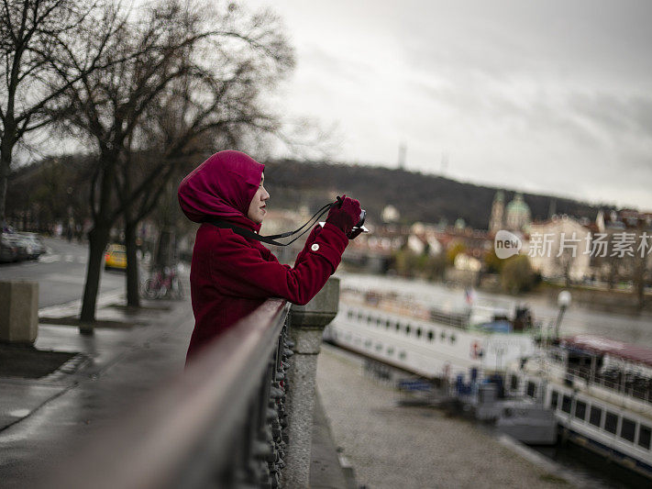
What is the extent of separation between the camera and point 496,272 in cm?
6142

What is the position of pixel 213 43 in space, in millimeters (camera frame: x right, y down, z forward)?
(-2432, -4330, 14620)

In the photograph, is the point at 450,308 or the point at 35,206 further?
the point at 450,308

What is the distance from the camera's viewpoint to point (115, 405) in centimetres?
804

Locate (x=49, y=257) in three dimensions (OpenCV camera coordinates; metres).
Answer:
(-7.16, 0.33, 17.57)

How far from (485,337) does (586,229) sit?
25701 mm

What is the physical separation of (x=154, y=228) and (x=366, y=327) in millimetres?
16019

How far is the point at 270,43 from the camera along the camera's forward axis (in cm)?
1553

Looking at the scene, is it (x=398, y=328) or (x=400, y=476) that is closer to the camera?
(x=400, y=476)

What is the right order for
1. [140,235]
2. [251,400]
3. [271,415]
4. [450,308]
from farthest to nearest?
1. [140,235]
2. [450,308]
3. [271,415]
4. [251,400]

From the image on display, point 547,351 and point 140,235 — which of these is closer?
point 547,351

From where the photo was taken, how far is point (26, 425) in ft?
21.9

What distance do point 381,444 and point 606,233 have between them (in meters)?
17.1

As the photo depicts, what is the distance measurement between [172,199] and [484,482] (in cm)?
1722

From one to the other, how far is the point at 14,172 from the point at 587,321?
55.7 meters

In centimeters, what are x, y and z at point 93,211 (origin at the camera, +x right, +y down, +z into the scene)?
(-553, -79, 1618)

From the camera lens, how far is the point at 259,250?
9.49 feet

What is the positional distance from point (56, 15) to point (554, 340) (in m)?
28.8

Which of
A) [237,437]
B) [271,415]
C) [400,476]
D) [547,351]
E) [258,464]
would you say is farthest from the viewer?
[547,351]

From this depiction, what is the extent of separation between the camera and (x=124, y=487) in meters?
0.72

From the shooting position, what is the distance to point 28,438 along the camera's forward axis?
6184 mm

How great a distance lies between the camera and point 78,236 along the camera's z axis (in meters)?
21.3

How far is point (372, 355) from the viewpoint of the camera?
46259mm
